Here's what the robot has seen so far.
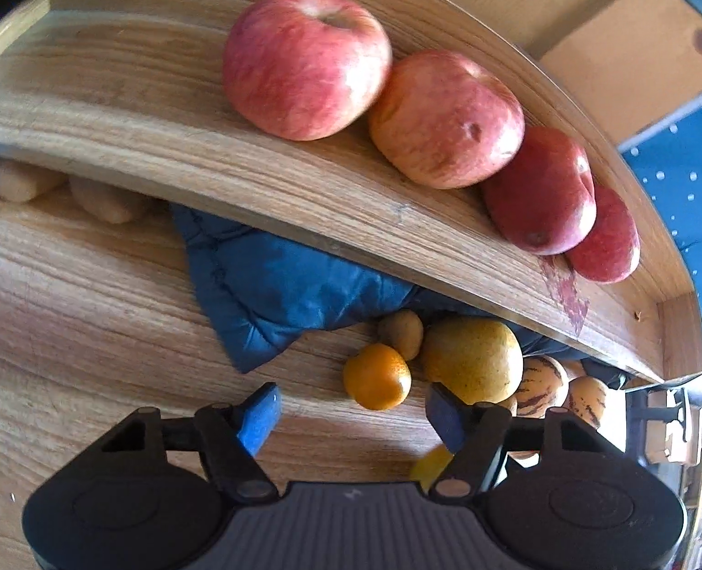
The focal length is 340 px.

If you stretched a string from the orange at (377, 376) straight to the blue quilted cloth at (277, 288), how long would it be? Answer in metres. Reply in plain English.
About 0.064m.
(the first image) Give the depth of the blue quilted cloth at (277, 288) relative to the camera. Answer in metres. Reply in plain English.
It's about 0.143m away.
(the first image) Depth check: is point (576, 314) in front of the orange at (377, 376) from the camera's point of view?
no
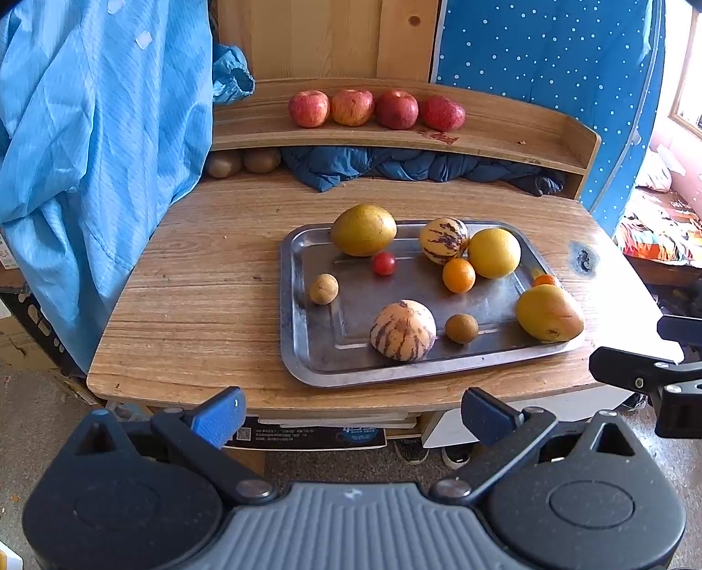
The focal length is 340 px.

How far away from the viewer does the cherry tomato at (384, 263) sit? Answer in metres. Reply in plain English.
Maybe 0.350m.
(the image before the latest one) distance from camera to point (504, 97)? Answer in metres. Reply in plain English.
Its depth is about 0.117m.
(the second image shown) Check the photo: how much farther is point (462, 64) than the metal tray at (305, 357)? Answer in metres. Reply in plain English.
I'd say 0.179m.
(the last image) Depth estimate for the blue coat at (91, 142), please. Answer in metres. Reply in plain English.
Somewhere near 0.254m.
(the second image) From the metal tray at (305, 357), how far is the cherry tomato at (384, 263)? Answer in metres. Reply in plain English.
Somewhere around 0.130m.
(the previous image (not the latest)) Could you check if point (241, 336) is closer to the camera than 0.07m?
no
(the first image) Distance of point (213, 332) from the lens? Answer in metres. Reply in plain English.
The camera is 0.157m from point (213, 332).
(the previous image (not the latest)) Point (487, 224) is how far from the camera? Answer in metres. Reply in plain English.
It's 0.168m away.
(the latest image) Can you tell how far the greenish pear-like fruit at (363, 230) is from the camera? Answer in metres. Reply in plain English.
Looks like 0.342m.
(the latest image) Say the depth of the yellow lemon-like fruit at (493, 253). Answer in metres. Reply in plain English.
I'd say 0.334m.
